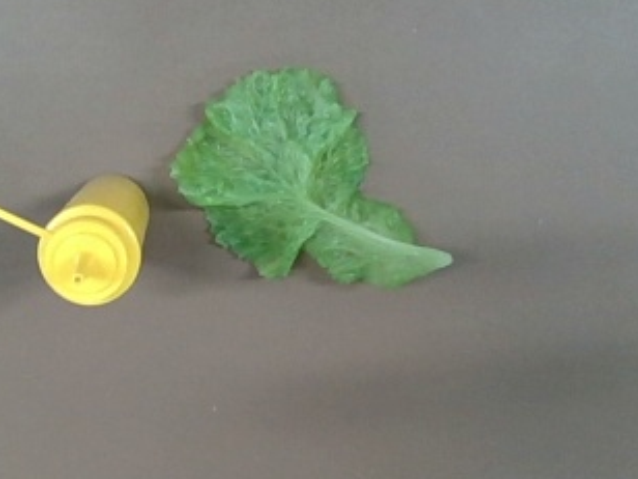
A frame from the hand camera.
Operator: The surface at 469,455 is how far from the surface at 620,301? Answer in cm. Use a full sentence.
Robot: The real-world distance between the surface at 620,301 and the surface at 469,455 is approximately 14.1 cm.
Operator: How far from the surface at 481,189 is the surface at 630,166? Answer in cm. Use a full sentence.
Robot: The Euclidean distance from the surface at 630,166 to the surface at 481,189 measures 9.4 cm.
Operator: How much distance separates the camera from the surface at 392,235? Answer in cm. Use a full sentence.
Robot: The z-distance from the camera to the surface at 392,235 is 50.6 cm.
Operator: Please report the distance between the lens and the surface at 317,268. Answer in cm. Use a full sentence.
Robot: In this image, the depth of the surface at 317,268 is roughly 52.4 cm.
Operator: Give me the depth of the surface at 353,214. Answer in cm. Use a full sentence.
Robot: From where the picture was taken, the surface at 353,214 is about 50.4 cm away.
